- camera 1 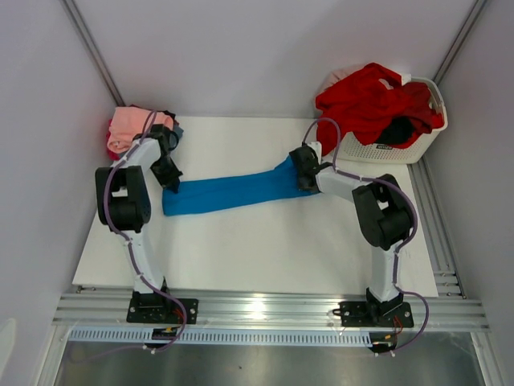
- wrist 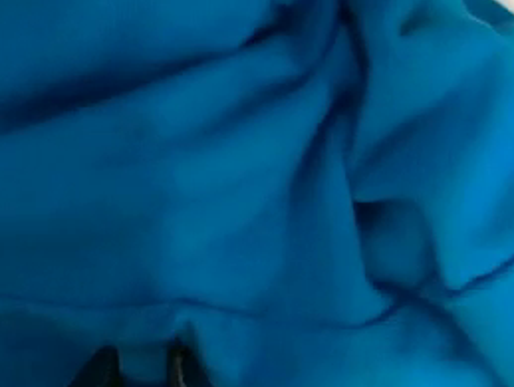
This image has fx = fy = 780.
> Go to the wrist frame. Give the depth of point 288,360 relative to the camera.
Roughly 14.0 cm.
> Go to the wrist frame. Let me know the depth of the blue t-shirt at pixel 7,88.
Roughly 13.1 cm.
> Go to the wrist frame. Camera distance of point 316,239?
Roughly 14.0 cm.
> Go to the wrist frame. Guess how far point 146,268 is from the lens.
Roughly 13.7 cm.
